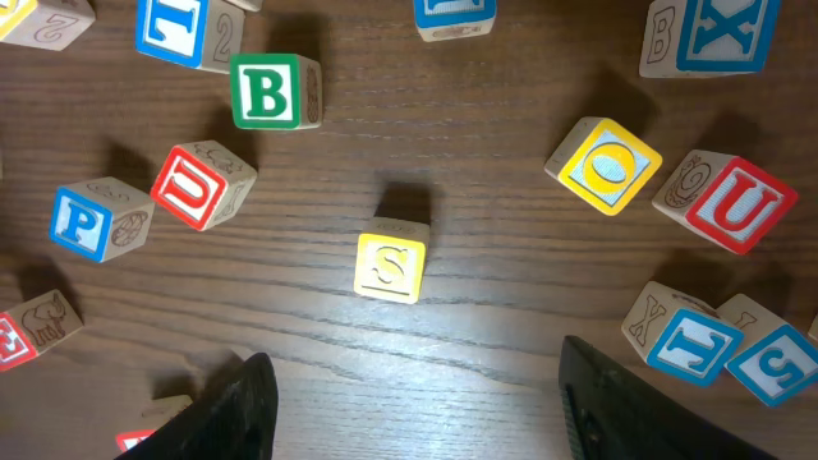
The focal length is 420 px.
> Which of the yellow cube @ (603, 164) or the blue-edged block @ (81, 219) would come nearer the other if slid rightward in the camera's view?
The blue-edged block
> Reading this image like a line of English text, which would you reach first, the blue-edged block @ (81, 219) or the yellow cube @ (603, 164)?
The blue-edged block
